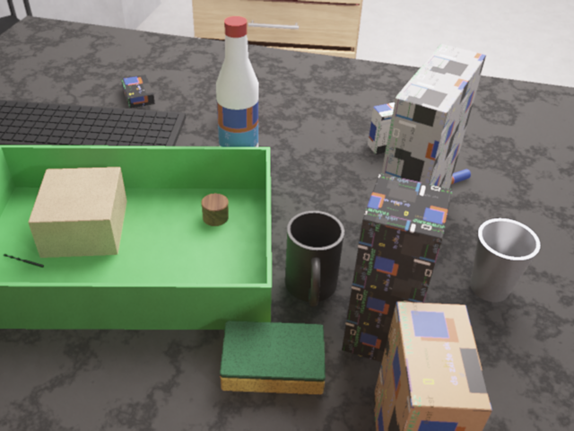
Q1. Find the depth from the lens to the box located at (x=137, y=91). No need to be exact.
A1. ~104 centimeters

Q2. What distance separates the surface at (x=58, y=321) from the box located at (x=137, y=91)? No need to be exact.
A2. ~51 centimeters

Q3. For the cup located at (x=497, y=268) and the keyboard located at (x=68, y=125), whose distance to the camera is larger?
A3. the keyboard

